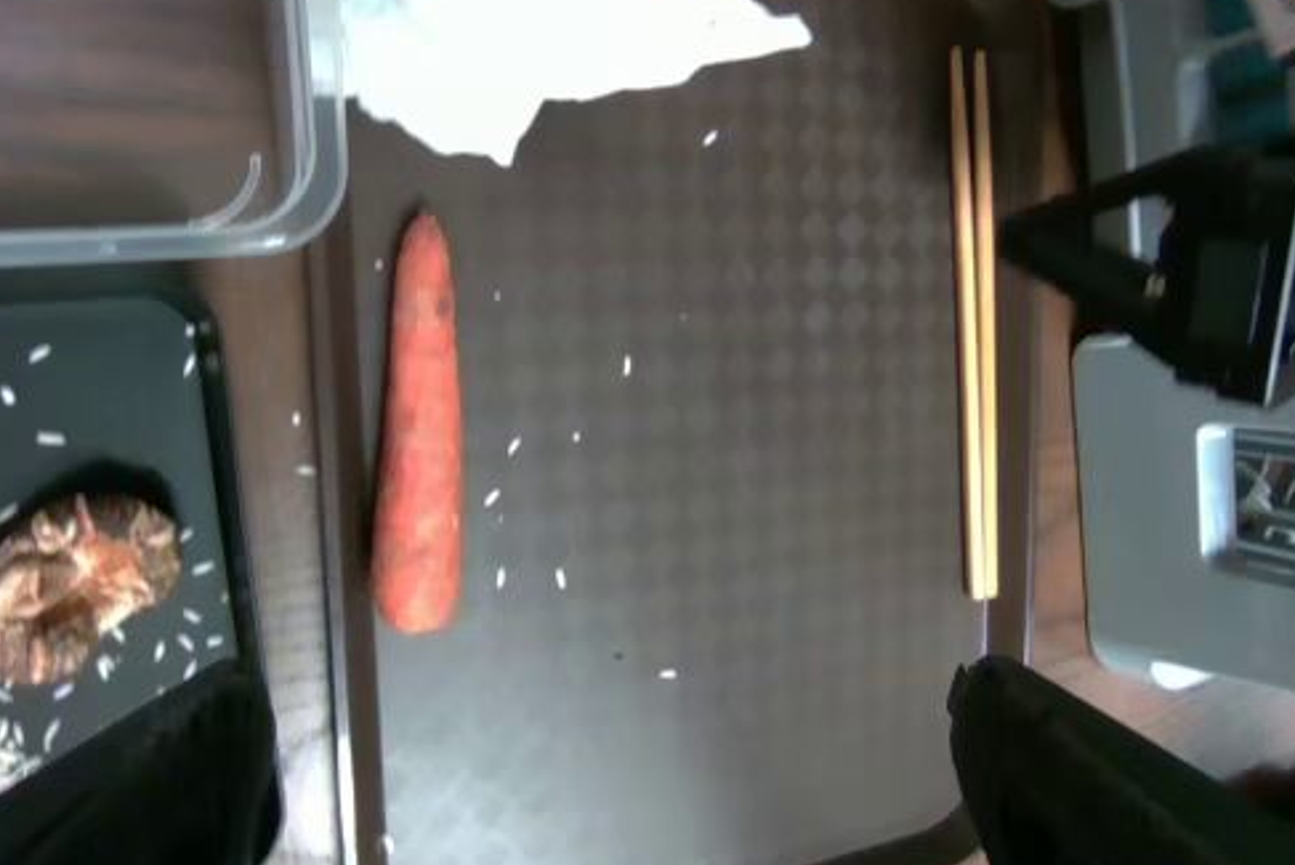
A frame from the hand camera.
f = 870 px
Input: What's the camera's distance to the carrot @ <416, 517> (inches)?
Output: 10.9
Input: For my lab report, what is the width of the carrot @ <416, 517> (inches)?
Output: 0.9
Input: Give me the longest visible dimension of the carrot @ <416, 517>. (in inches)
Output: 5.3
